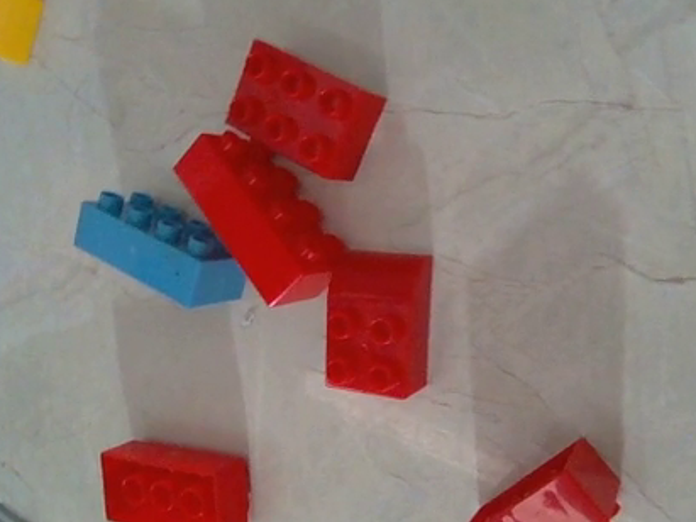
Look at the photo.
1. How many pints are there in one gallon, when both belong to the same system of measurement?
Eight pints
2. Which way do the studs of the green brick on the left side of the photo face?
That brick is blue, not green; its studs face upwards in the photo.
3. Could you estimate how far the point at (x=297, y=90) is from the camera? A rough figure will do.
9 inches
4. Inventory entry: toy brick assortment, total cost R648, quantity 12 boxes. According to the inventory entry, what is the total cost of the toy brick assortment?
The total cost of the toy brick assortment is R648.
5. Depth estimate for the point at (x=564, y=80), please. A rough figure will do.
8 inches
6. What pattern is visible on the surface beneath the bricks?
The pale surface has a marbled appearance with thin, irregular vein-like lines.
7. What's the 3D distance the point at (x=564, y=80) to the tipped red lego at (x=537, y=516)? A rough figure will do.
5 inches
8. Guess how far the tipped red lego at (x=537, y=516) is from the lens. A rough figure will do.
7 inches
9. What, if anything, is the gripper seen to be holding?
No object is seen being held, and no gripper is clearly visible in the photo.
